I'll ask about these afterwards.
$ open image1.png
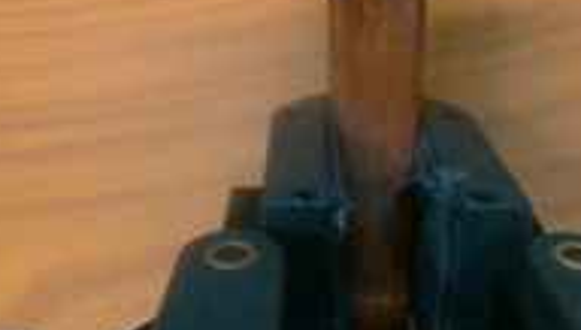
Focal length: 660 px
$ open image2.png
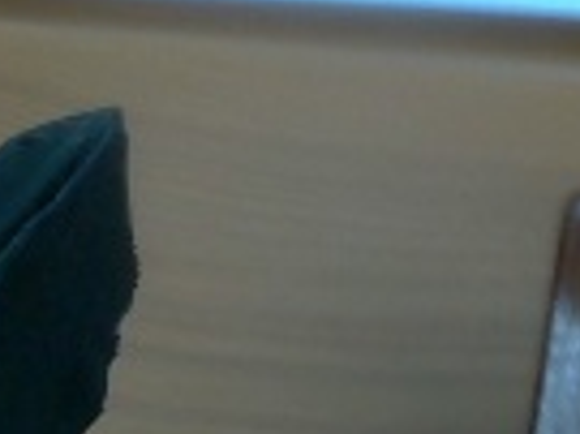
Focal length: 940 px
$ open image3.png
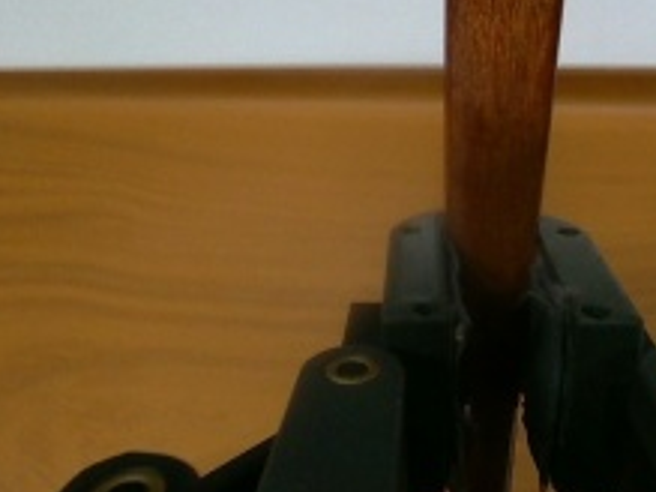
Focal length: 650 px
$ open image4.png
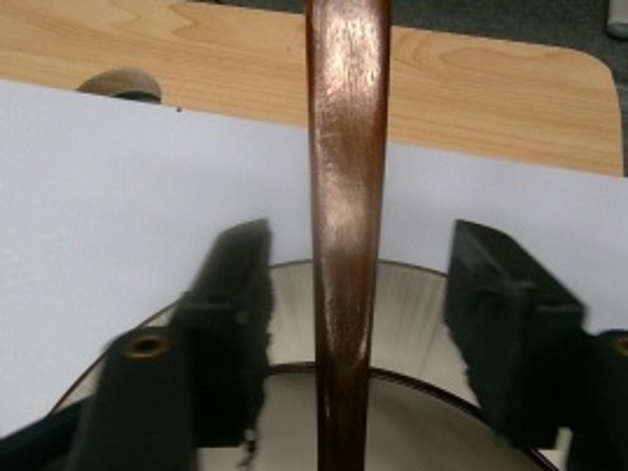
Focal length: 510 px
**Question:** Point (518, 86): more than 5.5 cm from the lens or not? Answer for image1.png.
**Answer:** yes

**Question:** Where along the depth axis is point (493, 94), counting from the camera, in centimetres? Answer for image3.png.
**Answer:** 7.3

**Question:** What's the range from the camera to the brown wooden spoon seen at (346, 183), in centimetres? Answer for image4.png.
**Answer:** 8.1

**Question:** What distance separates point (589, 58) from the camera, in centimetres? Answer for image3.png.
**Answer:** 21.8

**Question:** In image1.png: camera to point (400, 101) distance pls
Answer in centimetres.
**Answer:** 7.9

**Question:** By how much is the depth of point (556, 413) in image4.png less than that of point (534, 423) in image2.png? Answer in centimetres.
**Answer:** 10.6

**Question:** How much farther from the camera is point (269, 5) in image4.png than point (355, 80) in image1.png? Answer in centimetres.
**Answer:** 116.8

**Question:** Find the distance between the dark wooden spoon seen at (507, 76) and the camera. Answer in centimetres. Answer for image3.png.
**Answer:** 7.2

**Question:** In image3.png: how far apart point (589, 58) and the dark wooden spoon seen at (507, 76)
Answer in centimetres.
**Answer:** 16.9

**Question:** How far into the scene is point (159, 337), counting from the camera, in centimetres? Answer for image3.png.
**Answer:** 21.5

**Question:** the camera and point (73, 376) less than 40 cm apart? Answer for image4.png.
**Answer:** yes

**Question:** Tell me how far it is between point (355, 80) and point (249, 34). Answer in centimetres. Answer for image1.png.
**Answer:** 6.3

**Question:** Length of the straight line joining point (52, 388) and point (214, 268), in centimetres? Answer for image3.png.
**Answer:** 6.2

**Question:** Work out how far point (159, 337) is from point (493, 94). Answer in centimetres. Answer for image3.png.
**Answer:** 16.5

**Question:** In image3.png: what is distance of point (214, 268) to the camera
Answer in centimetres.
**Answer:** 22.2

